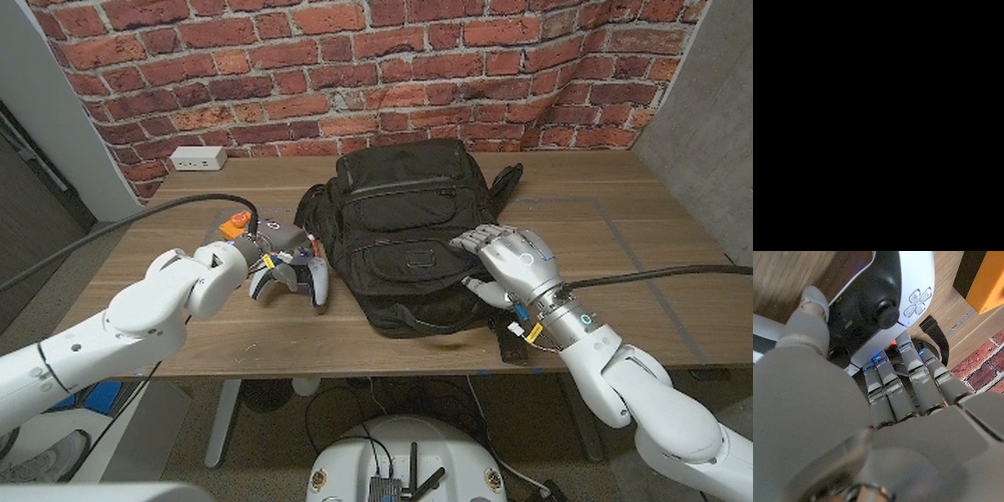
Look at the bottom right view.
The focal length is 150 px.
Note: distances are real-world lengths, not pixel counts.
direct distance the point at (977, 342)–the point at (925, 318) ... 0.317 m
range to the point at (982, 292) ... 0.195 m
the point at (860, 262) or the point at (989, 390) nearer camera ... The point at (860, 262)
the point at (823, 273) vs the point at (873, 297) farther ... The point at (823, 273)
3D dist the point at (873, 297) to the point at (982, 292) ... 0.177 m
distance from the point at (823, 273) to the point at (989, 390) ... 0.586 m
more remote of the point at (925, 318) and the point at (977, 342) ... The point at (977, 342)
